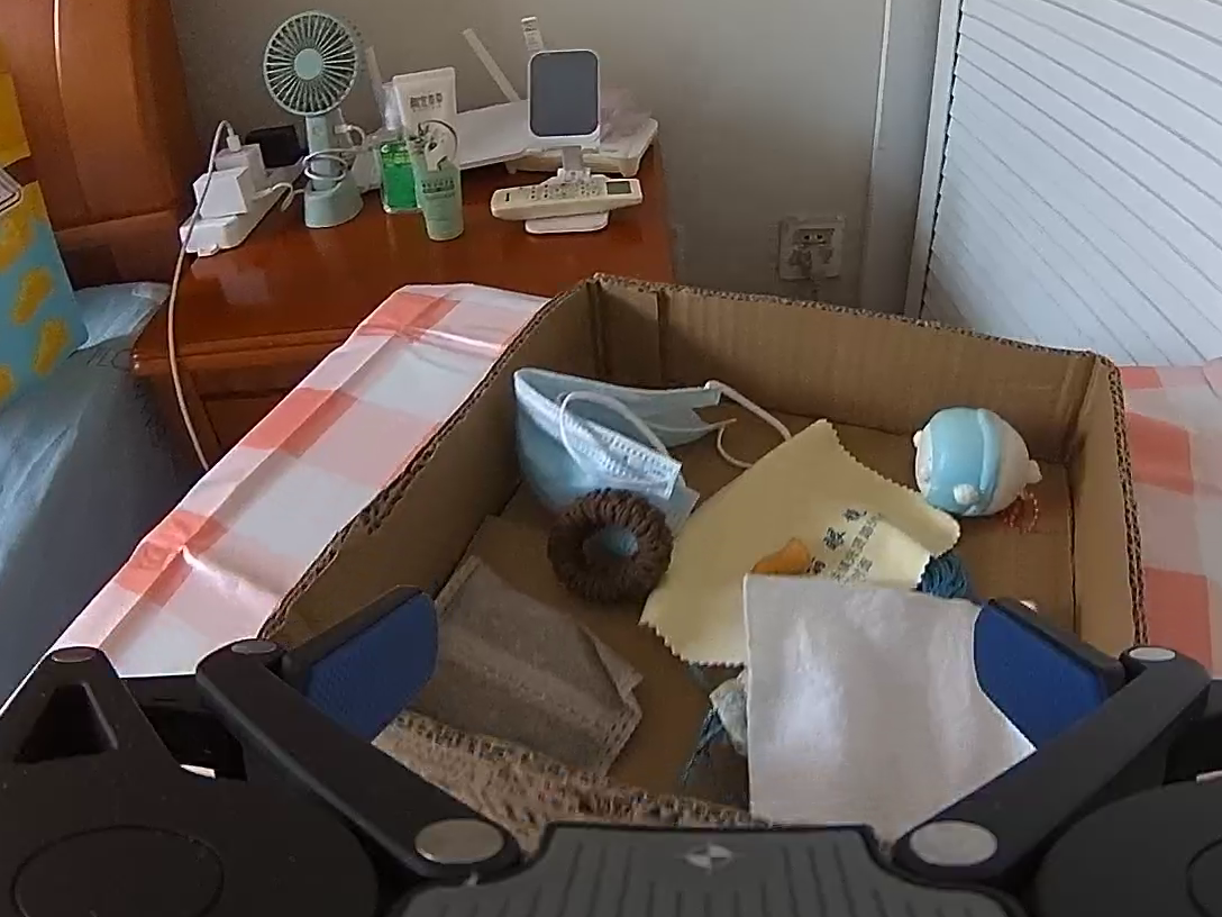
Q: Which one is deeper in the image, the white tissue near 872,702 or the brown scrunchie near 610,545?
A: The brown scrunchie.
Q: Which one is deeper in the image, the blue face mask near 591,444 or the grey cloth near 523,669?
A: The blue face mask.
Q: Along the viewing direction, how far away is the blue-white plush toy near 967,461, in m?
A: 0.328 m.
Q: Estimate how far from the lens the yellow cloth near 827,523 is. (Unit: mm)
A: 342 mm.
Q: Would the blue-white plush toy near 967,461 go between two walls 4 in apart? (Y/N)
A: Y.
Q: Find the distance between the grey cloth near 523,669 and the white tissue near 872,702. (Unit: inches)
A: 4.6 in.
